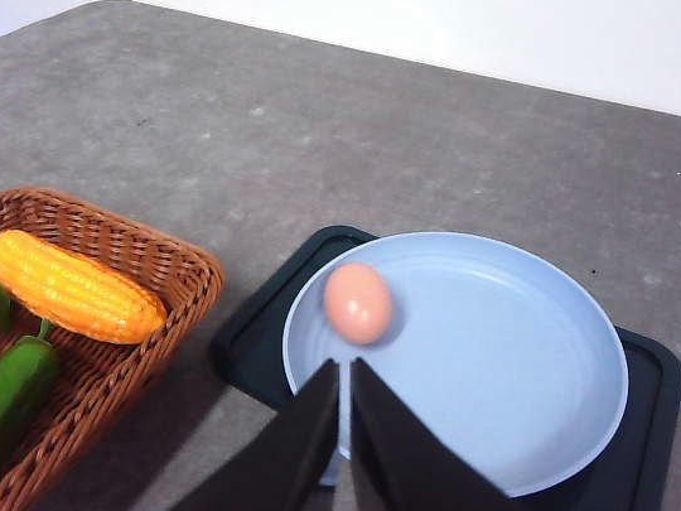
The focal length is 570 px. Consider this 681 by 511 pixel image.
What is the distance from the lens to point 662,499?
304 mm

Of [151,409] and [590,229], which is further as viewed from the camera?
[590,229]

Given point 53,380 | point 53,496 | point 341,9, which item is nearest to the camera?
point 53,496

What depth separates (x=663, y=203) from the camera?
0.494 meters

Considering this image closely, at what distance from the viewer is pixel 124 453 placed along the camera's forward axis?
12.77 inches

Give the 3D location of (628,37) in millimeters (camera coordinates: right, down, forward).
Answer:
(300, -227, 589)

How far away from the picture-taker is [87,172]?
53.5cm

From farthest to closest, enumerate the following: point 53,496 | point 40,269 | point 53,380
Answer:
point 40,269 → point 53,380 → point 53,496

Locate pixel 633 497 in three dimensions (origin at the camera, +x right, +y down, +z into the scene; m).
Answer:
(0.152, 0.125, 0.300)

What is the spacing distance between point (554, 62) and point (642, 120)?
115 millimetres

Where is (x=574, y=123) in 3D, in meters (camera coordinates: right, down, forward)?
(0.246, -0.140, 0.598)

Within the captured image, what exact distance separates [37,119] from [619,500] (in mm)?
625

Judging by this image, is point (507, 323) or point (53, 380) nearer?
point (53, 380)

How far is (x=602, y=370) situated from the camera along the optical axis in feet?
1.099

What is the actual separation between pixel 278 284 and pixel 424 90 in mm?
356

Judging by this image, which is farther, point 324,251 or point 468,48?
point 468,48

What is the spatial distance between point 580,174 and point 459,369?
26.8 cm

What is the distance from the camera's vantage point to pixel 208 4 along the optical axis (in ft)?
2.708

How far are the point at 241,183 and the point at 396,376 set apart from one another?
252 millimetres

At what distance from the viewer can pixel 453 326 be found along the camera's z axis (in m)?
0.381

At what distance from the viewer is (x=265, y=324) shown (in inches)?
15.35

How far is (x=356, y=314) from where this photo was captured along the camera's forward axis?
34.8 cm

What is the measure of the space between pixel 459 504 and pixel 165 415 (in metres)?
0.303
